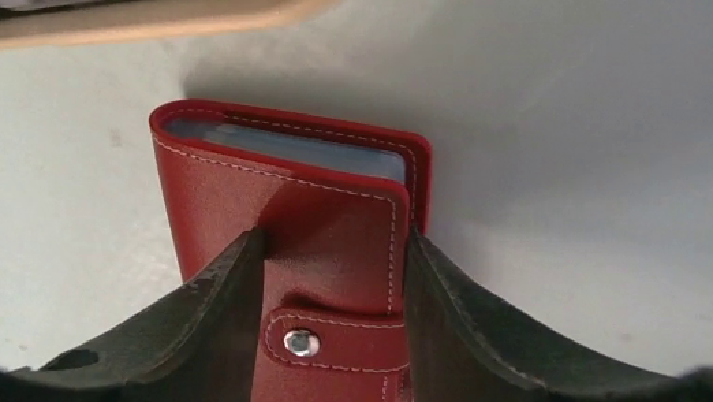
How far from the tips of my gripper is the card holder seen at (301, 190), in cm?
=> 1.8
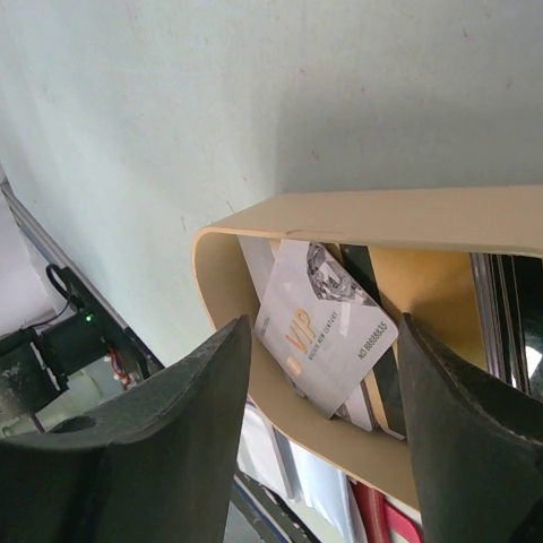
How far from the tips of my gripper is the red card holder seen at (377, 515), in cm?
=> 17.8
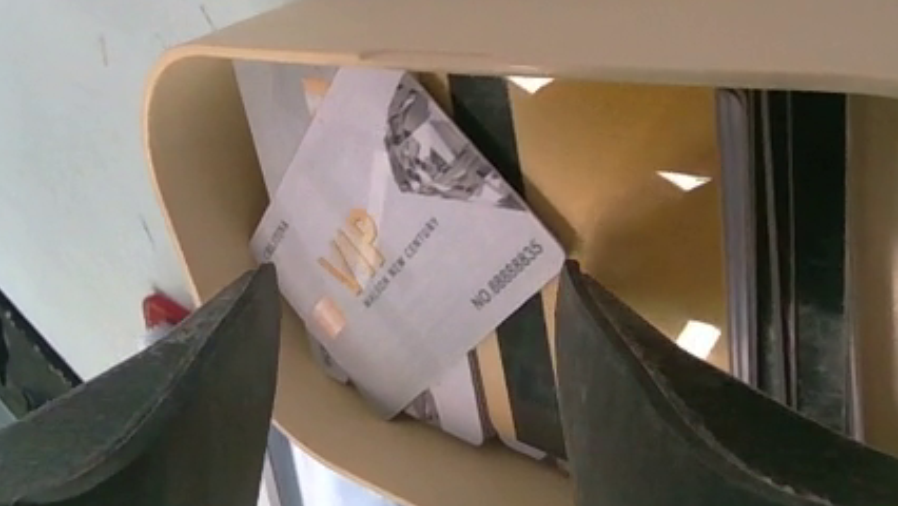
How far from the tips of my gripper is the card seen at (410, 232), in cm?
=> 2.7
